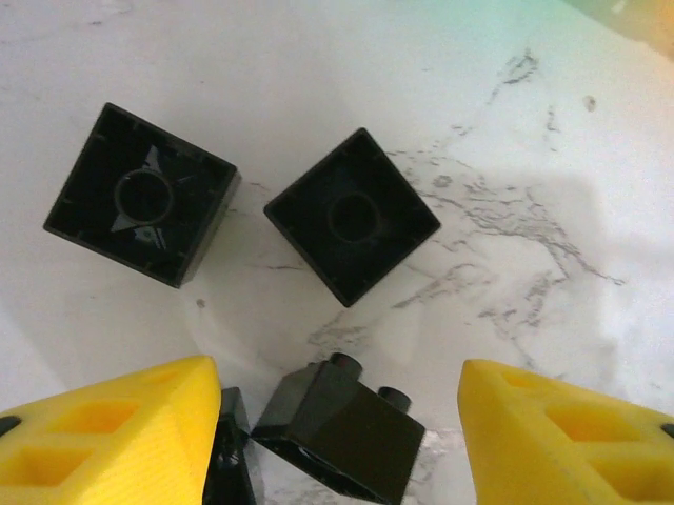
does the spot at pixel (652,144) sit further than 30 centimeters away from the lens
no
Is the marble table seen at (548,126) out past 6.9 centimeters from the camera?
yes
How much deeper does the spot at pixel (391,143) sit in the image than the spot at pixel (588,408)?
5.4 centimeters
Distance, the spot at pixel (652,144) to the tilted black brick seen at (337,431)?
13.8 centimeters
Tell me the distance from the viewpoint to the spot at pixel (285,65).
11.9 centimeters
